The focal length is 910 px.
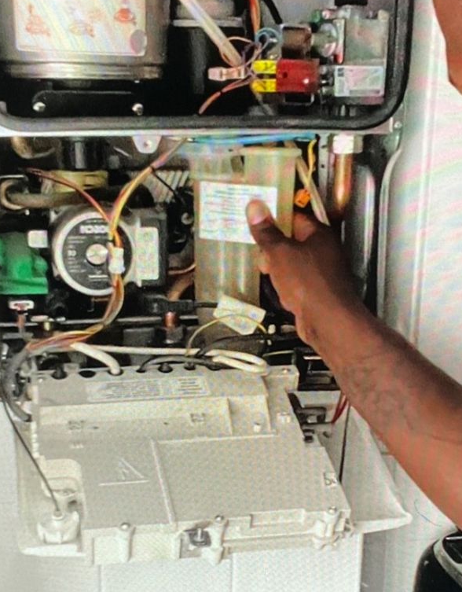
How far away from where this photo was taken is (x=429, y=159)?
999 millimetres

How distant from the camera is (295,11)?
1009 mm

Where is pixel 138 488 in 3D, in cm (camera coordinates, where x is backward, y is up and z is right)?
(-85, -18, -8)

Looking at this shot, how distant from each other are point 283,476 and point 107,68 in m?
0.42

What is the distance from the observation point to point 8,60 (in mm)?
855

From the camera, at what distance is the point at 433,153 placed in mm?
997

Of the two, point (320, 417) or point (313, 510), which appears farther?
point (320, 417)

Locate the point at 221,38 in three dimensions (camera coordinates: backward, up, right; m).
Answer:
(-0.90, 0.26, -0.01)

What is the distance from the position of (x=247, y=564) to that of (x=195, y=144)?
0.49m

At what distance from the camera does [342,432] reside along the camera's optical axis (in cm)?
104

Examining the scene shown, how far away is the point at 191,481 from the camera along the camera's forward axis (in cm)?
87

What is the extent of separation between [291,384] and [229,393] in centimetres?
8

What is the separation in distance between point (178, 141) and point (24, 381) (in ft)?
1.01

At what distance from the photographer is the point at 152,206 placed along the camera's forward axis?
1028 mm

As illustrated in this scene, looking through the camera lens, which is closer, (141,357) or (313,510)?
(313,510)

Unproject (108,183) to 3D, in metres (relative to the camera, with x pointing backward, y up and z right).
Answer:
(-1.01, 0.12, -0.14)

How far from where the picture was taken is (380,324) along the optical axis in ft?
3.28

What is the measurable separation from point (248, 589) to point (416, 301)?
15.4 inches

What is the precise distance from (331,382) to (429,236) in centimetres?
20

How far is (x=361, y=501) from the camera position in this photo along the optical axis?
0.95m

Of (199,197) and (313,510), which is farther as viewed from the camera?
(199,197)
